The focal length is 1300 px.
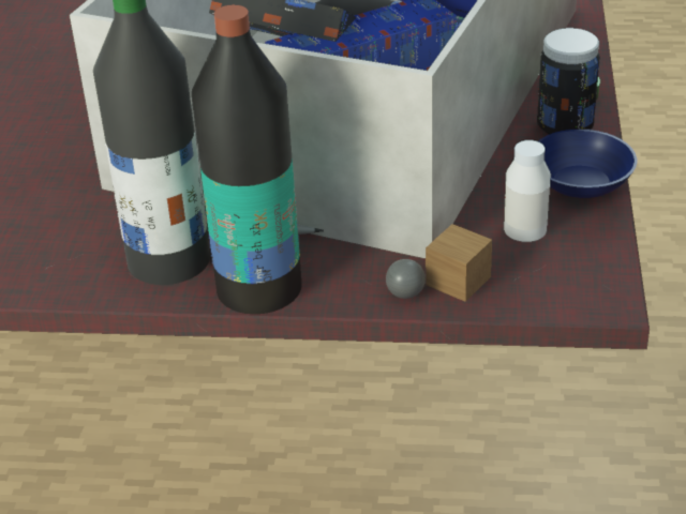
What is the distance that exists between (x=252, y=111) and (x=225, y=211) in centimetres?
11.5

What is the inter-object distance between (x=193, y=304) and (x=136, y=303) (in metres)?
0.059

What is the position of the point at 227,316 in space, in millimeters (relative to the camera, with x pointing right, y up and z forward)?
(-115, -60, 1307)

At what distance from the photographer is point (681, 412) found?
7.666 feet

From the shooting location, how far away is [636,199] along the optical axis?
286.6 cm

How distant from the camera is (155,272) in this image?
1.341m

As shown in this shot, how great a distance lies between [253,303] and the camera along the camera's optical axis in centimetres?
129.8

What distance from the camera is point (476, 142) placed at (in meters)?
1.438

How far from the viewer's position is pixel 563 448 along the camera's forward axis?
2.280 metres

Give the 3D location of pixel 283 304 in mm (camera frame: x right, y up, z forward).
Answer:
(-60, -48, 1310)

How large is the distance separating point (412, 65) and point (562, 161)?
8.01 inches

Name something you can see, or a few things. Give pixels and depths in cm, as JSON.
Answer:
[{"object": "box", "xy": [293, 17], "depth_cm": 145.6}, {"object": "block", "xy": [458, 262], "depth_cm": 128.5}, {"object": "ball", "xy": [405, 278], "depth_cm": 129.0}, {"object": "bottle", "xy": [527, 193], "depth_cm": 134.6}]

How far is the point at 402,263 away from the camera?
129.7cm

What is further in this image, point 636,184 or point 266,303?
point 636,184

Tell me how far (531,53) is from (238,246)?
533 mm

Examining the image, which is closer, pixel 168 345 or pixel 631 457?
pixel 631 457

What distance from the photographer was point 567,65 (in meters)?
1.481
